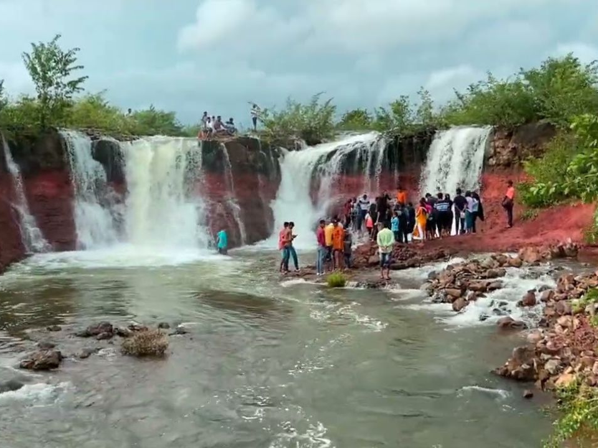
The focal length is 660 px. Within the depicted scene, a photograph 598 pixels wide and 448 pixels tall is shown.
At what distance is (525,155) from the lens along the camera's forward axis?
87.9 ft

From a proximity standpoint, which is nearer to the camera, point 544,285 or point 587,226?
point 544,285

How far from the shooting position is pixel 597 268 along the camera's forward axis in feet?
53.3

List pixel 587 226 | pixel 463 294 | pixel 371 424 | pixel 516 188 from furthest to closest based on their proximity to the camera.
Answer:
pixel 516 188, pixel 587 226, pixel 463 294, pixel 371 424

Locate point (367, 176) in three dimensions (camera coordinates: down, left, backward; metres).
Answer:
(-2.19, -3.15, -30.54)

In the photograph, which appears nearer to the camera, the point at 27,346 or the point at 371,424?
the point at 371,424

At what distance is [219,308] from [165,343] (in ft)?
12.7

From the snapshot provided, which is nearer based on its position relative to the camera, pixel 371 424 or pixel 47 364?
pixel 371 424

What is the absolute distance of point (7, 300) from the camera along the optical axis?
50.7 feet

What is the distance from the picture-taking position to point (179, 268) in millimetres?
21757

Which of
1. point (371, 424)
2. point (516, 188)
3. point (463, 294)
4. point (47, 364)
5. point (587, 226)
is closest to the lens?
point (371, 424)

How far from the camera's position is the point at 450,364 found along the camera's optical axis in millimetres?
10114

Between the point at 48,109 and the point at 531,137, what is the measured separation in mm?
21061

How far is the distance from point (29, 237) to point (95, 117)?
13841mm

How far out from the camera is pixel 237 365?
10.3 meters

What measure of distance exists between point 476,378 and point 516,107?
20.8 meters

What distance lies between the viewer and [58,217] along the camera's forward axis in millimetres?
26853

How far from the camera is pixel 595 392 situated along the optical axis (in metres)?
7.00

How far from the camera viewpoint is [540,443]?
23.6 ft

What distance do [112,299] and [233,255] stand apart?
1028 centimetres

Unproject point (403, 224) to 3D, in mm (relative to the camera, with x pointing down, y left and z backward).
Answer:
(32, -3496, -22372)

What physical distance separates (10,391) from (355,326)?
629 cm

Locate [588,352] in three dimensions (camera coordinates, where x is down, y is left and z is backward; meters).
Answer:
(1.69, -3.80, -8.86)
